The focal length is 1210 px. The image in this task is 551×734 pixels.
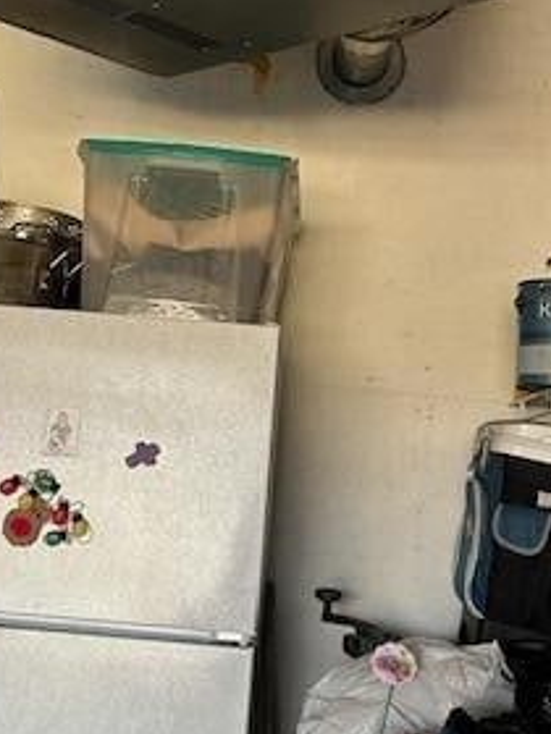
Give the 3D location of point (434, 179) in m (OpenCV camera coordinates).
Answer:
(0.36, -0.43, 2.75)

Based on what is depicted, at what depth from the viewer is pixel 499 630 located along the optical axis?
2409 millimetres

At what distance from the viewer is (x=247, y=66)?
275 cm

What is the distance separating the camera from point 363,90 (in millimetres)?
2723

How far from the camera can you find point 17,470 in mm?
1954

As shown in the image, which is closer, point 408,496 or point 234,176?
point 234,176

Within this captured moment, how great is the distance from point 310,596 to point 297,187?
873 millimetres

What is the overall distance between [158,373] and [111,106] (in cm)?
101

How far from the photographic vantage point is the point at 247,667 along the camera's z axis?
1.93 m

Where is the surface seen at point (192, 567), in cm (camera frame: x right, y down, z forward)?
(-13, 31, 195)

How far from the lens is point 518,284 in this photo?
8.72ft

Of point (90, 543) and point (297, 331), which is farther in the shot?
point (297, 331)

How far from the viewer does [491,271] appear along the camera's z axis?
272 centimetres

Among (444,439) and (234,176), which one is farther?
(444,439)

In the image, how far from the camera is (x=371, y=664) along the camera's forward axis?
227cm

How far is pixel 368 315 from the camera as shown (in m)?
2.71

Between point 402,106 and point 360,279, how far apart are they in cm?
42

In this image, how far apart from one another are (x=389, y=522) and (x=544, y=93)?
41.1 inches

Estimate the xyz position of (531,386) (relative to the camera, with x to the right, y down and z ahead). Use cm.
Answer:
(50, 4, 239)

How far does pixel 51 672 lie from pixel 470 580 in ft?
2.99

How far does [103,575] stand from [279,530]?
0.77 m
